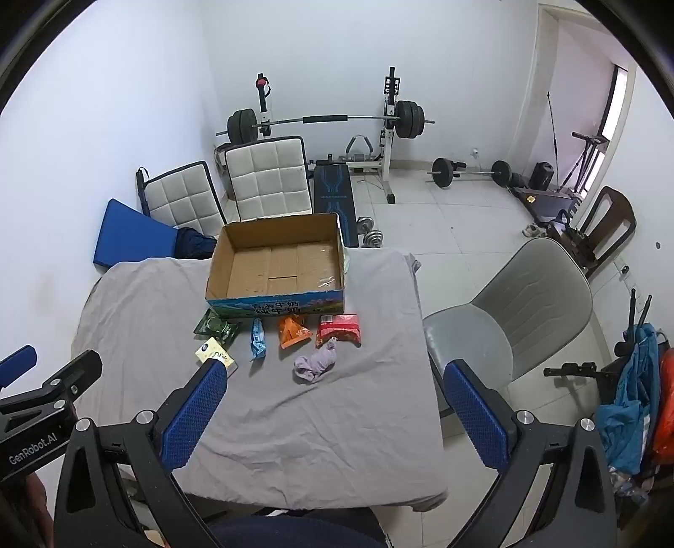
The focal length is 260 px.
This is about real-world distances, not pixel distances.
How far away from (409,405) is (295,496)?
0.996 feet

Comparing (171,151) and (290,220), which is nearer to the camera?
(290,220)

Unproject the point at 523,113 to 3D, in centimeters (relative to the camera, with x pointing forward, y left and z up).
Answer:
(165.0, -186.7, 172.2)

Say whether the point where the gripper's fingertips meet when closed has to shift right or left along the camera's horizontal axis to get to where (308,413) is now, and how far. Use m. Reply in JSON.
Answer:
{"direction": "left", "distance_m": 0.060}

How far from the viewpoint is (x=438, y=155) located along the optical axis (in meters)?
2.178

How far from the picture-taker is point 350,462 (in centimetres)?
41.9

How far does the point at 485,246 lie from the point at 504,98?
61.15 inches

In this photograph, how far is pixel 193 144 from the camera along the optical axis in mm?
1434

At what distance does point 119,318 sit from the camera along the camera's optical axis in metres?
0.585

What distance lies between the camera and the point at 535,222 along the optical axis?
1.910 meters

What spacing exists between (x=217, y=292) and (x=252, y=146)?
846 mm

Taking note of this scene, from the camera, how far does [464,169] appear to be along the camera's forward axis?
2278mm

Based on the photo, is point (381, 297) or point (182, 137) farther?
point (182, 137)

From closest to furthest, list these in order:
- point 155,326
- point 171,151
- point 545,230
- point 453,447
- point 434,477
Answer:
1. point 434,477
2. point 155,326
3. point 453,447
4. point 171,151
5. point 545,230

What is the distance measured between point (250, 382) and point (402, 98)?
2269 millimetres

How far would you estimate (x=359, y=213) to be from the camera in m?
1.925

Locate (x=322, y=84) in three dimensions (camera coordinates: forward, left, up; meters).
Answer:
(1.604, 0.125, 1.589)

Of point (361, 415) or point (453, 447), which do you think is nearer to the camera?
point (361, 415)

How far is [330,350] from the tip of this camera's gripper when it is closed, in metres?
0.444

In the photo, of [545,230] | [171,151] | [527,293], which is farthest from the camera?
[545,230]

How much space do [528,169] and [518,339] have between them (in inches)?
101.17

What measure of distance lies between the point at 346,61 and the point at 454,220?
1.561m

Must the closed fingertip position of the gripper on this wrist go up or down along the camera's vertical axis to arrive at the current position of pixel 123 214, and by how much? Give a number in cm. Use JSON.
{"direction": "up", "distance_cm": 34.0}

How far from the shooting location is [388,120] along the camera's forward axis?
1680 mm

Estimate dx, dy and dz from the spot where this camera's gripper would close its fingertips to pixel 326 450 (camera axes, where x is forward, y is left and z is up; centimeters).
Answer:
(30.3, 2.4, -29.0)

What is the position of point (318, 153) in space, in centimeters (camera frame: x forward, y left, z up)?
(210.6, 17.5, 117.5)

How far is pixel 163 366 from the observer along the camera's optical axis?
1.702ft
